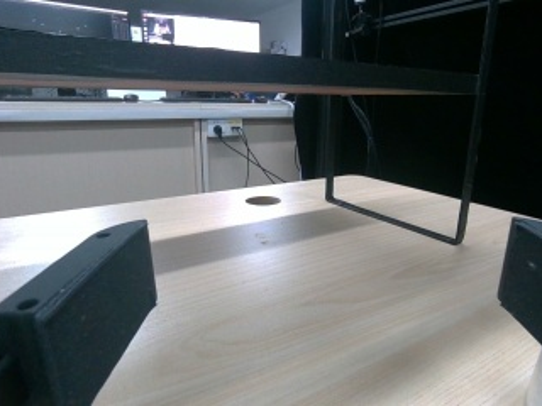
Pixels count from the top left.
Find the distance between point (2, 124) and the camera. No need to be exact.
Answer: 131 cm.
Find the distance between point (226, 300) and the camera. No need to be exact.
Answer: 36 cm.
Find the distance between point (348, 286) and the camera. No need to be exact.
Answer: 38 cm.
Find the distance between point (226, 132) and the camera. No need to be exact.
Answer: 176 cm.
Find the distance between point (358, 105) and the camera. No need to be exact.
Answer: 150 cm.
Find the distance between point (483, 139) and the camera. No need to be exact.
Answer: 109 cm.
